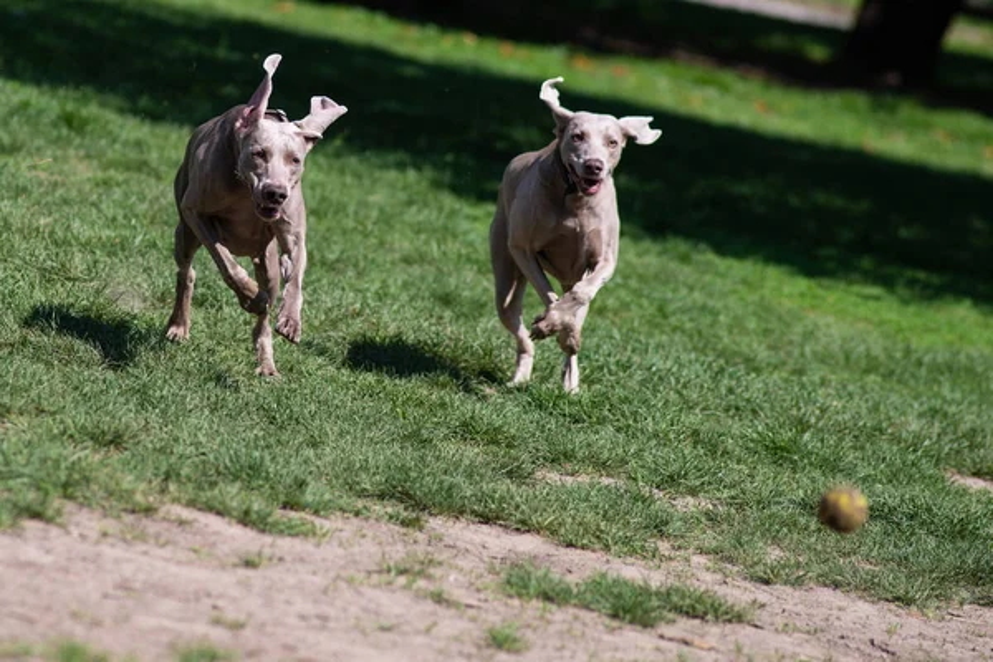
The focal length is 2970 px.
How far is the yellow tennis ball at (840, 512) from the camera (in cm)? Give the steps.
Edges: (818, 509), (869, 509)
Physical size ≈ 23.7 cm
Size in pixels = 869 − 818 = 51 px
Depth = focal length × physical size ÷ size in pixels = 2970 × 23.7 ÷ 51 = 1380.2 cm
